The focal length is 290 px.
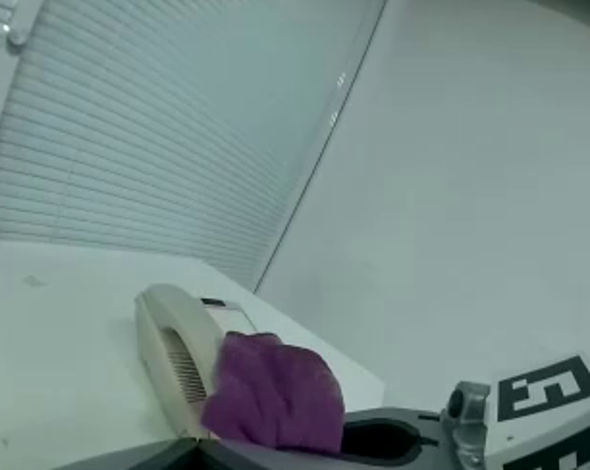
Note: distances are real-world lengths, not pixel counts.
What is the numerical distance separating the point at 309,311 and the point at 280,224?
39.0 cm

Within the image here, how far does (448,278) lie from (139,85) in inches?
44.43

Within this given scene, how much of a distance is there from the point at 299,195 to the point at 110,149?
86.0 centimetres

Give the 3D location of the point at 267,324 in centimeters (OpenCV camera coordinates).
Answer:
(-5.5, 19.2, 61.1)

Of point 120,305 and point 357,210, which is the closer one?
point 120,305

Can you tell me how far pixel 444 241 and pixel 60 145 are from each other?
3.935 ft

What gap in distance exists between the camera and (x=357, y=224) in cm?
121.5

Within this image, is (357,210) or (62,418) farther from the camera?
(357,210)

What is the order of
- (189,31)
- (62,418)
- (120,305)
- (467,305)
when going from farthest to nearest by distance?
(467,305)
(189,31)
(120,305)
(62,418)

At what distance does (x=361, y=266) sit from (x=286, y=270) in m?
0.317

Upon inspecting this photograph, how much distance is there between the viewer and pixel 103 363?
237 millimetres

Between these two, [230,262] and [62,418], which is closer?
[62,418]

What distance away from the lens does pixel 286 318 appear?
72.6cm

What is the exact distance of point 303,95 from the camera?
103.3 centimetres

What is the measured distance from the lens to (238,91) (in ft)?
2.507

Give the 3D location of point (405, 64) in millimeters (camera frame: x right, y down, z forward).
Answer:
(489, -718, 1224)

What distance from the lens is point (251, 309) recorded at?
2.171 feet

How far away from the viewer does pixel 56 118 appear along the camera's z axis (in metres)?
0.398

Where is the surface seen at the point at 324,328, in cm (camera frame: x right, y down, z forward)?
(13.5, 38.1, 120.0)

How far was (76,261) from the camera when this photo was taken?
0.430 meters

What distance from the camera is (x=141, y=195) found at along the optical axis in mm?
622

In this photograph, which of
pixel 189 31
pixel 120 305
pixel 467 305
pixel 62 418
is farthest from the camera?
pixel 467 305

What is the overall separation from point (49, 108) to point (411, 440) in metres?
0.642
